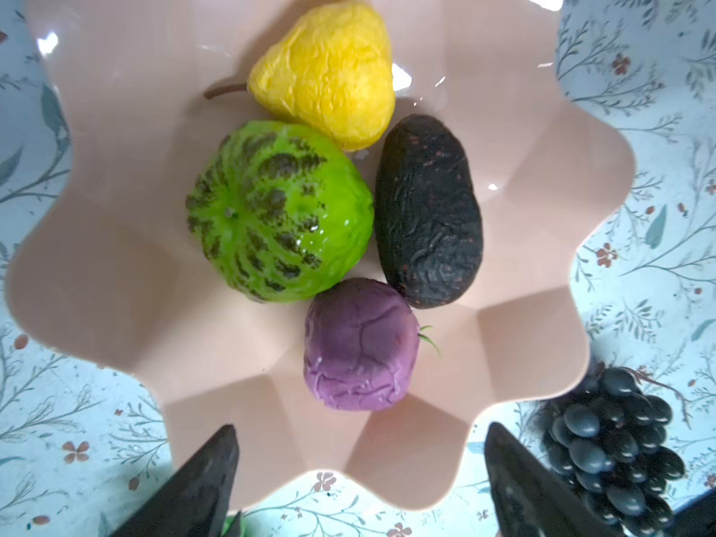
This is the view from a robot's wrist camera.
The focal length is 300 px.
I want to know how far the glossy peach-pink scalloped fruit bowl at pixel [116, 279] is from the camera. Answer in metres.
Its depth is about 0.122 m.

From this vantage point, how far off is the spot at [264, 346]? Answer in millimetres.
Close to 163 mm.

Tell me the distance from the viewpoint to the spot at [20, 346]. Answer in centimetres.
Close to 16.0 cm.

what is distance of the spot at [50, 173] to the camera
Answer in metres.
Looks like 0.153 m.

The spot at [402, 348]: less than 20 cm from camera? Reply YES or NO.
YES

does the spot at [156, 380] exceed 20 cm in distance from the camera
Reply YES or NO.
NO

